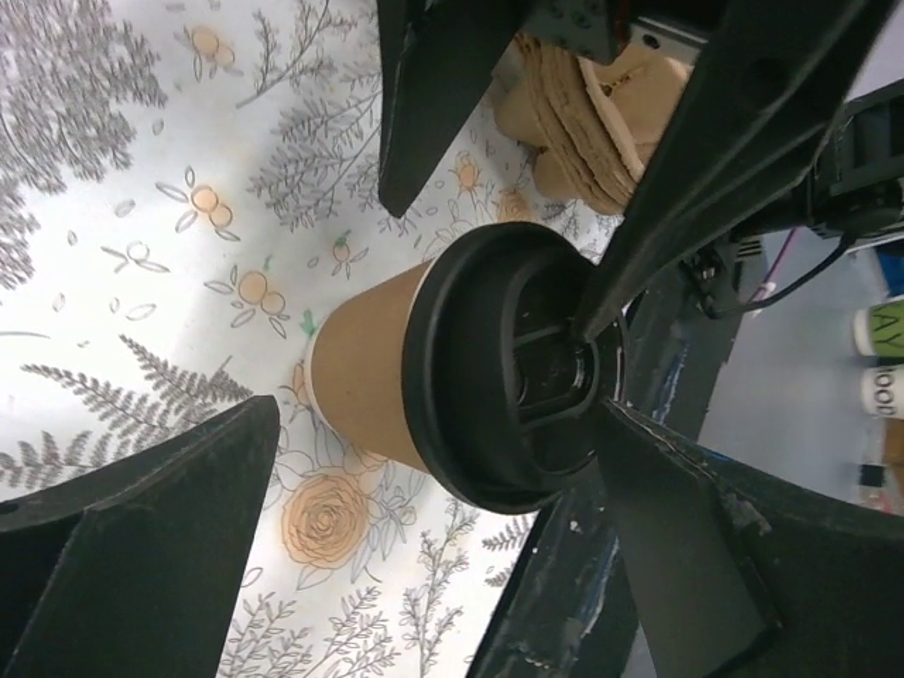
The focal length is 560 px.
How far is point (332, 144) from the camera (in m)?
0.24
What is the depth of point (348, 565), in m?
0.23
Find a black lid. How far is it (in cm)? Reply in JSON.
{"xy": [500, 382], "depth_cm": 13.4}
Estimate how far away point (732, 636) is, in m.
0.08
